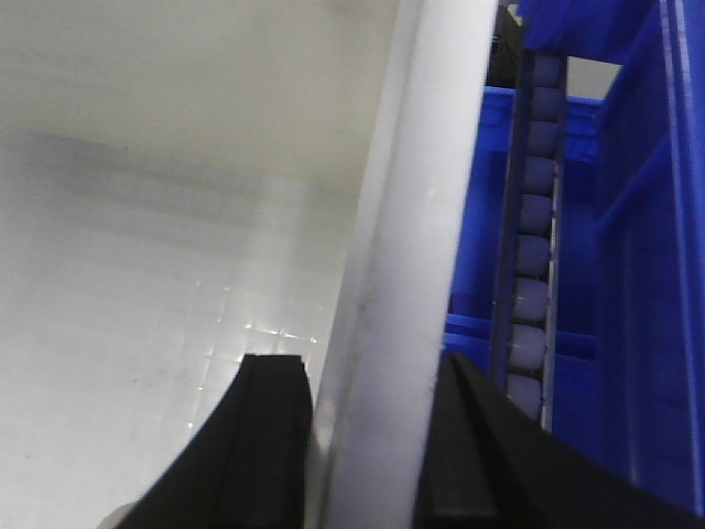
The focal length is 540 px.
Q: which is nearer, the spot at pixel (x=199, y=272) or the spot at pixel (x=579, y=38)
A: the spot at pixel (x=199, y=272)
Q: Estimate the real-world distance between the spot at pixel (x=579, y=38) and the spot at pixel (x=126, y=95). I need it in centimeters.
A: about 36.8 cm
Q: Need depth of the spot at pixel (x=294, y=489) from the camera. I need it in centimeters.
A: about 7.6 cm
Q: For this image, determine the depth of the spot at pixel (x=599, y=154). I need it in centimeters.
A: about 43.3 cm
Q: Need depth of the spot at pixel (x=73, y=494) from the camera. I need it in centimeters.
A: about 28.9 cm
Q: Say the depth of the spot at pixel (x=126, y=95). I need it in centimeters.
A: about 28.2 cm
